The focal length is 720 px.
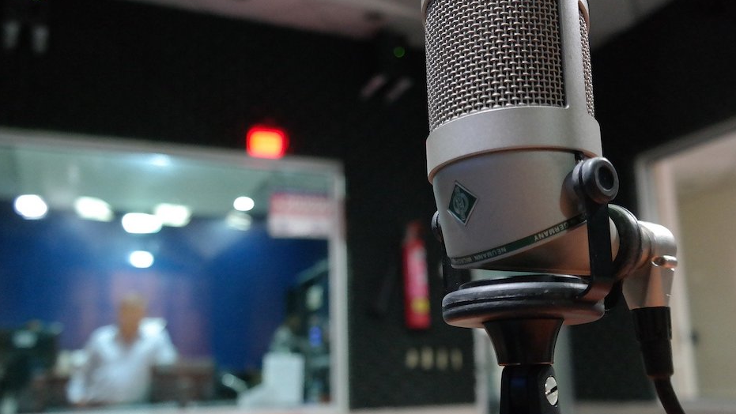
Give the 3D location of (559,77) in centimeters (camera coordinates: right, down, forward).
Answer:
(15, -10, 56)

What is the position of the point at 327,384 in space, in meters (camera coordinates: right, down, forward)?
(-0.22, 0.98, 4.03)

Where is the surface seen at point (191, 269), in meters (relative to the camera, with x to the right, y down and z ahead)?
(-1.52, 0.54, 6.22)

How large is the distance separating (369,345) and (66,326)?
2935 mm

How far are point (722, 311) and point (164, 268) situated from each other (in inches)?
166

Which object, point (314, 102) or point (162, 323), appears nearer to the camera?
point (314, 102)

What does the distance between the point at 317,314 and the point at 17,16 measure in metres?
2.25

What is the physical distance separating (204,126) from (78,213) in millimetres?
2227

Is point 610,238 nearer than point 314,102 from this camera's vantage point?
Yes

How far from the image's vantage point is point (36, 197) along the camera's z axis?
15.7 feet

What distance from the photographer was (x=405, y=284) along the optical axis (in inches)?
163

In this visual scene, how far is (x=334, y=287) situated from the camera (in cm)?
408

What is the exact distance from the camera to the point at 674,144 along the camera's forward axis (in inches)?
154

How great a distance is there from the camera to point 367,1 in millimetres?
3706

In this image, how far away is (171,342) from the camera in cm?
521

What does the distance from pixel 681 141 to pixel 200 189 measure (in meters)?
2.88

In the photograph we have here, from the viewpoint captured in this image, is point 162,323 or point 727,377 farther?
point 162,323

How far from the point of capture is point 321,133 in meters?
4.15

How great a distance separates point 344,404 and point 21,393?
5.30ft

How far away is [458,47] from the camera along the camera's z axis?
592mm

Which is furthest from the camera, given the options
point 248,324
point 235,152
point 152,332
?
point 248,324

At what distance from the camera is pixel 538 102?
550 millimetres

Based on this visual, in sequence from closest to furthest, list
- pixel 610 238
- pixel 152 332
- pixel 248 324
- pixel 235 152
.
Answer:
pixel 610 238
pixel 235 152
pixel 152 332
pixel 248 324
